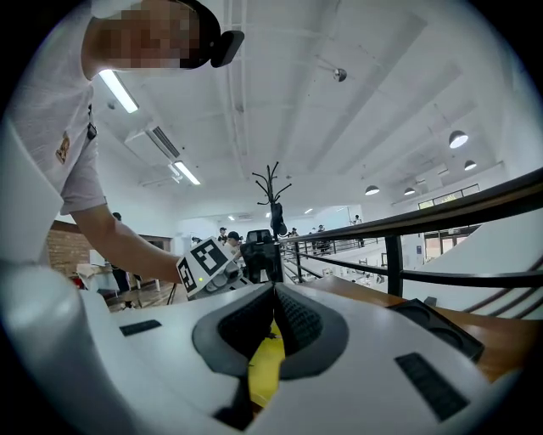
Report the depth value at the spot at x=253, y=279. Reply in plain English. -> Looks like 1.94 m.
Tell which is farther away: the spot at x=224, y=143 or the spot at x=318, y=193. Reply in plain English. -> The more distant is the spot at x=318, y=193.
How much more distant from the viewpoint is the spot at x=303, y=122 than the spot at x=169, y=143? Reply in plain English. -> It's 0.83 m farther away.
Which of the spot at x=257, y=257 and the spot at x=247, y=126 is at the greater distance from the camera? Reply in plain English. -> The spot at x=247, y=126, by depth.
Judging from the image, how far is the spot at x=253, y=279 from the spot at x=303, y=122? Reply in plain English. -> roughly 3.88 m
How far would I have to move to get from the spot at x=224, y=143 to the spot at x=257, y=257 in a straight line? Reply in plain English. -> Around 3.31 m.
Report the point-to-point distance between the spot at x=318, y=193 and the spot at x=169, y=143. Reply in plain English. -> ~5.42 m
